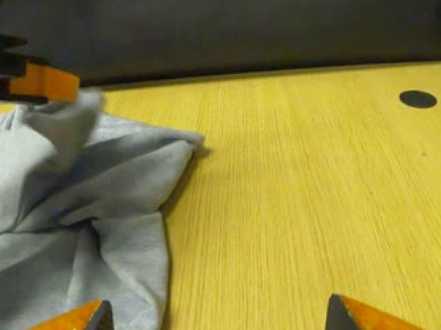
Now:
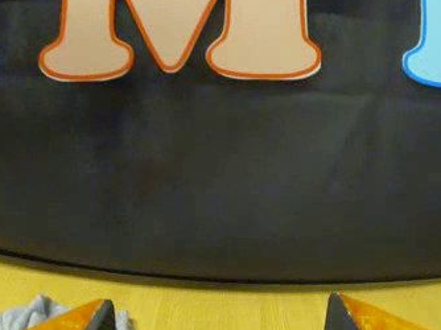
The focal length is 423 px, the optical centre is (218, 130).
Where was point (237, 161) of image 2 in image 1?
out of view
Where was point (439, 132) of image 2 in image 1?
out of view
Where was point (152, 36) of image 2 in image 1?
out of view
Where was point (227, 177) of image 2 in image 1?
out of view
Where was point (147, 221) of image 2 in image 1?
[94, 29]
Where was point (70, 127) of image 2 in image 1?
out of view
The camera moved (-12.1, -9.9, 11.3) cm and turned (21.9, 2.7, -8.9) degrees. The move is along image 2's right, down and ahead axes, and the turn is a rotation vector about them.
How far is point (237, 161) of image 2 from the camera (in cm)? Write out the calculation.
Match in image 1: out of view, so can't triangulate
Depth by eye ~ 52.0 cm
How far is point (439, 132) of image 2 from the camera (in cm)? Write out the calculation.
Match in image 1: out of view, so can't triangulate
Depth by eye ~ 51.5 cm
